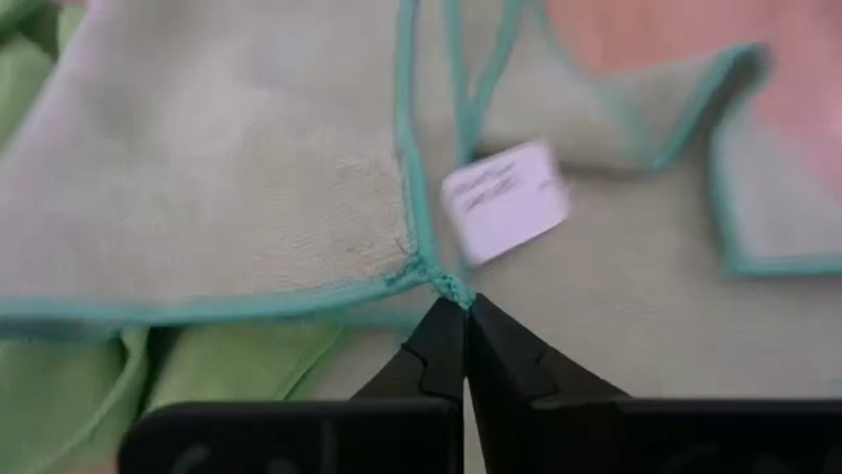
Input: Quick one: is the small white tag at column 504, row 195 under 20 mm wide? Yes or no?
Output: no
